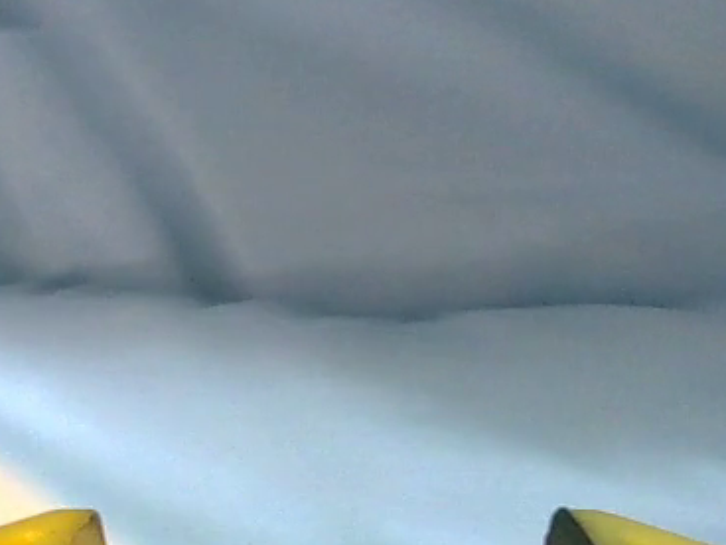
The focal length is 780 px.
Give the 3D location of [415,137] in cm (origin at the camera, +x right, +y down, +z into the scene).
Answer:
(1.5, -3.9, 22.4)

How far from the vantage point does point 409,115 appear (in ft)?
0.74

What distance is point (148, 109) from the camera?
0.25m

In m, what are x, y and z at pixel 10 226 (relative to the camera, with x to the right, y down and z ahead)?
(-0.124, -0.016, 0.266)

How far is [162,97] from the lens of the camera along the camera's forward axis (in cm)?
24.8

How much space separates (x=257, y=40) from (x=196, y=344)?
97 mm

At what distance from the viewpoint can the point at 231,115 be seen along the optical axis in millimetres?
241

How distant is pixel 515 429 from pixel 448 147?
0.265ft

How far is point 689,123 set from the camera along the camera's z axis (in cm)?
20.3

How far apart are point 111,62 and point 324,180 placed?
87mm

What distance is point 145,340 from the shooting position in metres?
0.25

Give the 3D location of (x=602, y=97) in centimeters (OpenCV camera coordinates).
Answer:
(6.3, -4.6, 20.9)

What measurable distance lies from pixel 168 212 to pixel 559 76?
0.411 ft

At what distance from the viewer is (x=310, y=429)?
234 millimetres

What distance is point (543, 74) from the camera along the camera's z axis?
0.21m

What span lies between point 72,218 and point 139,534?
0.355 ft

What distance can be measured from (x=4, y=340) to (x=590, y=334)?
194 mm

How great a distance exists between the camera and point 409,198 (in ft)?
0.74
